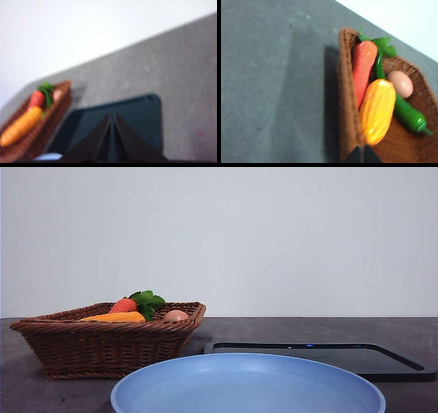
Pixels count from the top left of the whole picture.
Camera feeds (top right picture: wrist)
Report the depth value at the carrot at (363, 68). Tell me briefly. Looks like 36.9 centimeters.
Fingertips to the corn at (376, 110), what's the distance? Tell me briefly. 18.3 centimeters away.
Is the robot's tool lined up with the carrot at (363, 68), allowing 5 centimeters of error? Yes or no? yes
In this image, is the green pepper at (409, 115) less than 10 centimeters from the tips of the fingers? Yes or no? no
